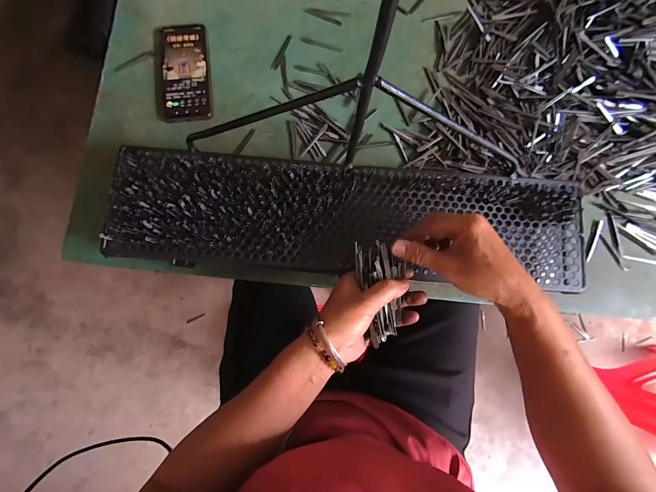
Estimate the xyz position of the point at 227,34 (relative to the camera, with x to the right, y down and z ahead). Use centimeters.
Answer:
(-16.5, -34.8, 47.5)

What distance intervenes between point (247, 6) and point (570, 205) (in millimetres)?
577

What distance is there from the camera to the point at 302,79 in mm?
470

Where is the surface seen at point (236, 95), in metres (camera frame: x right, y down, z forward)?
(-0.145, -0.240, 0.460)

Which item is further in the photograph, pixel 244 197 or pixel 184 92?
pixel 184 92

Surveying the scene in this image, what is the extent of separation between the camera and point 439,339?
45.0cm

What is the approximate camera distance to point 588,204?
1.452ft

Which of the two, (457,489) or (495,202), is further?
(495,202)

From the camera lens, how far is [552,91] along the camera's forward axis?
443 mm

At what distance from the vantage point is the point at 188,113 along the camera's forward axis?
452 millimetres

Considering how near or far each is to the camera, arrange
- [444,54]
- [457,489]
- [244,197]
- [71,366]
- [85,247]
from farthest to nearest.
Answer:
[71,366] → [444,54] → [85,247] → [244,197] → [457,489]

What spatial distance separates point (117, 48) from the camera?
18.10 inches

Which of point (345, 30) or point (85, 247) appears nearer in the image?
point (85, 247)

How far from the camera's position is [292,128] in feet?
1.489

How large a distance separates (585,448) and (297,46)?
2.029ft

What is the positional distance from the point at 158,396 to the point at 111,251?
84.1 centimetres

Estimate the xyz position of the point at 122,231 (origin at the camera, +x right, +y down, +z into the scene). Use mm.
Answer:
(-252, -18, 354)

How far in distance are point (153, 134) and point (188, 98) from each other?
0.079m

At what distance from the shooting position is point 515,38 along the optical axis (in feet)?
1.512

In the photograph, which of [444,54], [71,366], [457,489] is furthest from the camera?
[71,366]

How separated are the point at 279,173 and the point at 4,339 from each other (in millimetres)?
1301

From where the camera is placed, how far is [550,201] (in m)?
0.363

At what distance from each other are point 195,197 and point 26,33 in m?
1.503
